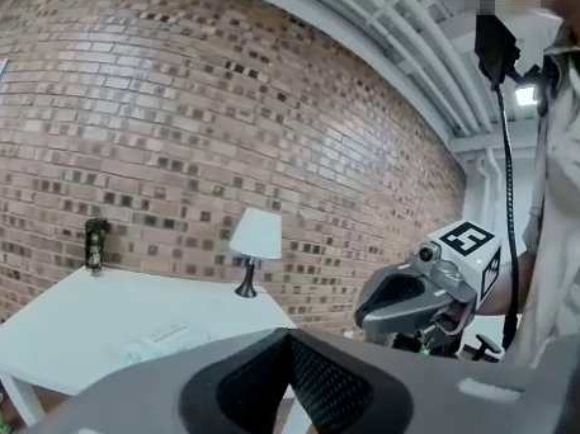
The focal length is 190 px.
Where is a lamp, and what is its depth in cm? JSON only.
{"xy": [258, 235], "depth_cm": 71.7}
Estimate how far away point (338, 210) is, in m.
1.070
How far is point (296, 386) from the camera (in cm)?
9.1
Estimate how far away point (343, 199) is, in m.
1.076
